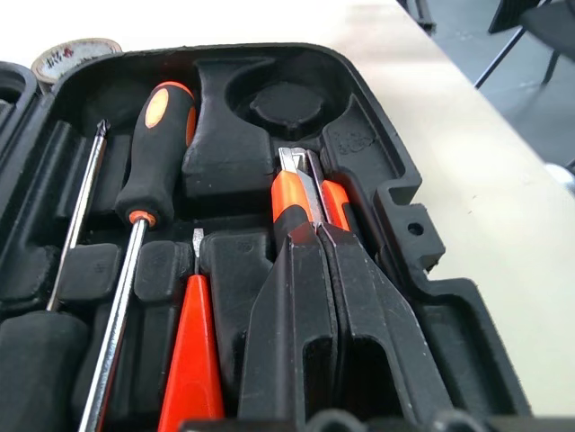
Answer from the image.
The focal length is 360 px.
Looking at this photo, is the point at (120, 78) or the slim orange screwdriver near (194, 359) farther from where the picture was taken?
=> The point at (120, 78)
the camera and the point at (78, 413) less than 3cm apart?
=> No
How far away does the point at (446, 346) sit from the point where this was shot? Round it.
=> 9cm
Is the point at (259, 160) less than 29cm away from where the picture was taken?
=> Yes
Please report the distance between the lens and the point at (26, 363). Round it.
=> 8cm
